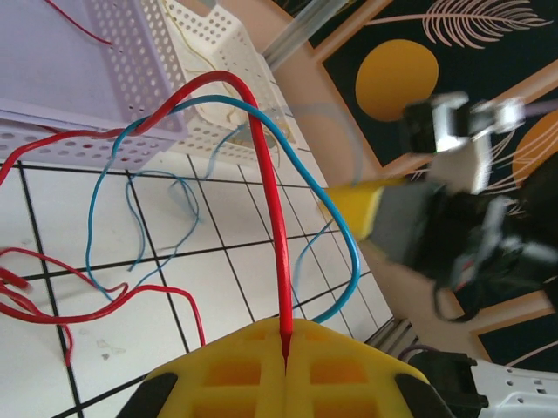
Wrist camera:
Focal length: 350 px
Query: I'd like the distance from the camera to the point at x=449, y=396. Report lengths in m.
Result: 0.382 m
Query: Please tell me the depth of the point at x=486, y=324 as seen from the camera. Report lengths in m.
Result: 0.672 m
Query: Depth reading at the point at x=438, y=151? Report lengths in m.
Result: 0.243 m
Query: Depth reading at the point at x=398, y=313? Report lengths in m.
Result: 0.762 m
